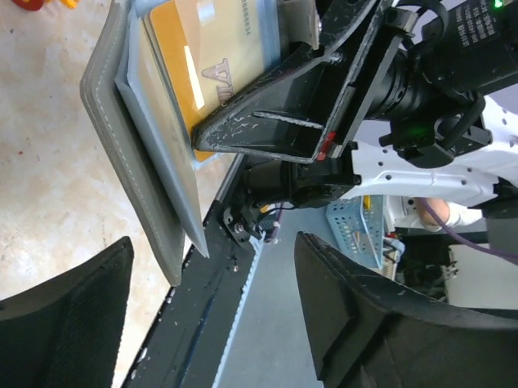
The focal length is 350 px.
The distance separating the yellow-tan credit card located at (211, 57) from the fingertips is 3.5 inches.
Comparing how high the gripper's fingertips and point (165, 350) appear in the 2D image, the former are higher.
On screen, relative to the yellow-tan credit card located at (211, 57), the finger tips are lower.
